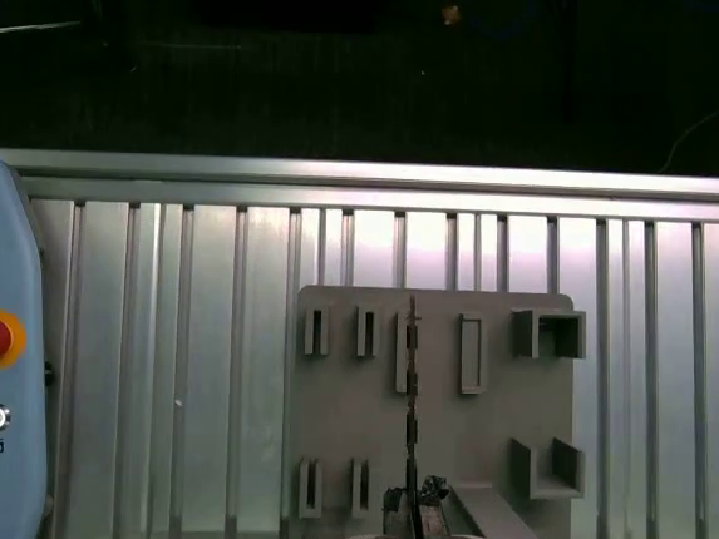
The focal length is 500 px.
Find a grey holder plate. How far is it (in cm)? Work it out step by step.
Location: (497, 352)
Edges: (287, 418), (571, 421)
Span in pixels = sqrt((571 - 287)**2 + (421 - 418)**2) = 284 px
Actual span ~ 21.0 cm
Depth = focal length * actual span / span in pixels = 500 * 21.0 / 284 = 37.0 cm
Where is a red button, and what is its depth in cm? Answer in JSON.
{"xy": [0, 346], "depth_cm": 30.2}
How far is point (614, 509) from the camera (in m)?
0.376
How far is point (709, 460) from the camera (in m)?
0.383
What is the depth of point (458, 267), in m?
0.379
